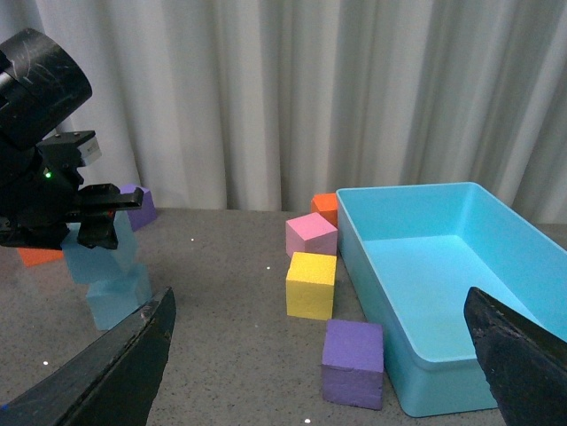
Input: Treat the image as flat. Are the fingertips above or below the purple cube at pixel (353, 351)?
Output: above
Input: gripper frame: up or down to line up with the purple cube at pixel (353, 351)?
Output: down
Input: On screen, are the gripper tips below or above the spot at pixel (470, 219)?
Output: below
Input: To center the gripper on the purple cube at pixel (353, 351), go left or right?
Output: right
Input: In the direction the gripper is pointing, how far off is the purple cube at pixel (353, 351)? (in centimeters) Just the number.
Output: 15.6
